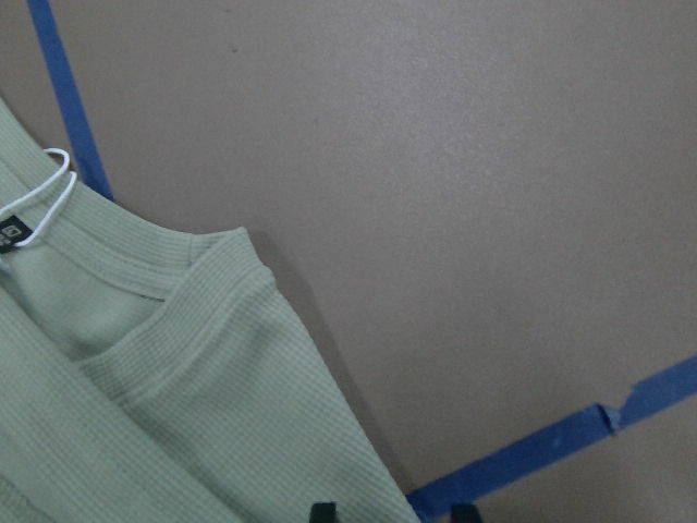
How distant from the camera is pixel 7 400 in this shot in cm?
17.2

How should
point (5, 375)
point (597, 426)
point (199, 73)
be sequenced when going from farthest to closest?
point (199, 73) → point (5, 375) → point (597, 426)

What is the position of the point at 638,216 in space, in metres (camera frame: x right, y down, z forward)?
(0.097, -0.015, 0.168)

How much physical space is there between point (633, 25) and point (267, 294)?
0.168m

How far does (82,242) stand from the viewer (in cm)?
19.6

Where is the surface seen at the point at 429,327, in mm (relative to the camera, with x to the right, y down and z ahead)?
(27, 22, 167)

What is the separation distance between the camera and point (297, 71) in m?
0.204

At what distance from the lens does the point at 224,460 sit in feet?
0.540

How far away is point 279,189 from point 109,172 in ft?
0.240

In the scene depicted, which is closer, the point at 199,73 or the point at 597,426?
the point at 597,426

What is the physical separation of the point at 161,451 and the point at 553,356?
5.11 inches

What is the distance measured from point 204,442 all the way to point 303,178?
9.9 cm

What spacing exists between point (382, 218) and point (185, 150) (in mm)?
85

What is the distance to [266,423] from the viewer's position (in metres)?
0.165

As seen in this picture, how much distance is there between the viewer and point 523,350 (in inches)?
6.32

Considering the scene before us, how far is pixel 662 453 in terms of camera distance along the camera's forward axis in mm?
147

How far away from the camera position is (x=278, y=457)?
0.162m

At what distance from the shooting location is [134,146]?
206 mm

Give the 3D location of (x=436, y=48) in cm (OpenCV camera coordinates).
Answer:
(3.4, -8.3, 19.7)

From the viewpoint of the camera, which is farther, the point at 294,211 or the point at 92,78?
the point at 92,78

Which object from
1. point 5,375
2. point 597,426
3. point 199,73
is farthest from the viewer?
point 199,73

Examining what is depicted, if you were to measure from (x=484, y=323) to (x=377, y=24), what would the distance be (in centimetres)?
12.7
